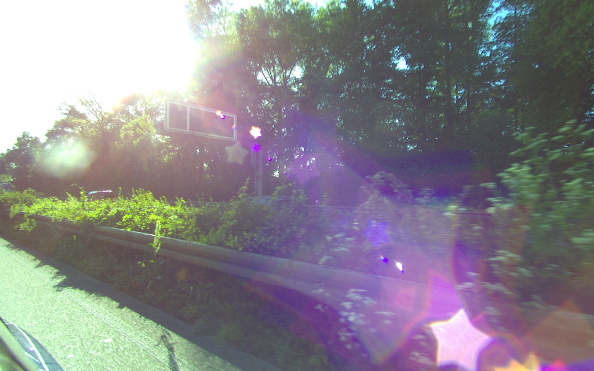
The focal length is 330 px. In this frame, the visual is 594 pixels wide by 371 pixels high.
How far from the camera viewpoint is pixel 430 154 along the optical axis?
1814cm

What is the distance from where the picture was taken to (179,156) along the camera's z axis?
41.1 m

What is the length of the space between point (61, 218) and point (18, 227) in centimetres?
520

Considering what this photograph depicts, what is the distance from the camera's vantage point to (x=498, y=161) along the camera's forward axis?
16.5m

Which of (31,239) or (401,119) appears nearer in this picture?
(31,239)

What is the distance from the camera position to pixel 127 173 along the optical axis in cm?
4586

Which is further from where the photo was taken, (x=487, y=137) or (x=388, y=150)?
(x=388, y=150)

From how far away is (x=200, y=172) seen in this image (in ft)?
138

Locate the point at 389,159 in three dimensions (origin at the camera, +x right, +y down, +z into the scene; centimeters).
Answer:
(576, -157, 2066)

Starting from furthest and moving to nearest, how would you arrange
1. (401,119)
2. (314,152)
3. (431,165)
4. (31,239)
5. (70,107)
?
(70,107) > (401,119) > (314,152) > (431,165) > (31,239)

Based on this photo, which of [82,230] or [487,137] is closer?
[82,230]

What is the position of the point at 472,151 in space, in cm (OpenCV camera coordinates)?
(919, -173, 1731)

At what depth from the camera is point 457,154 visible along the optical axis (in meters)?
17.8

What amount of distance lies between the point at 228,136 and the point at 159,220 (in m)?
18.6

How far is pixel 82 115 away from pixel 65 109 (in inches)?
106

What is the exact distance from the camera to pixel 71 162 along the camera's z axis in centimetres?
6040

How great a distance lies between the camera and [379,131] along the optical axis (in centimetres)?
2539

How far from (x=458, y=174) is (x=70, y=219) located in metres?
16.6

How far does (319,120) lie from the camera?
23.8 metres

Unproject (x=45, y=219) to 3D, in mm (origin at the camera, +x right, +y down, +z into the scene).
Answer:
(-7361, 967, 9844)

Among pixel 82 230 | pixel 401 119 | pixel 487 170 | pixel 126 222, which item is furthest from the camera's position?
pixel 401 119

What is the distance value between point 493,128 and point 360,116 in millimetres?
7190

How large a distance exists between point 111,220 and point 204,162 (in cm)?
3400
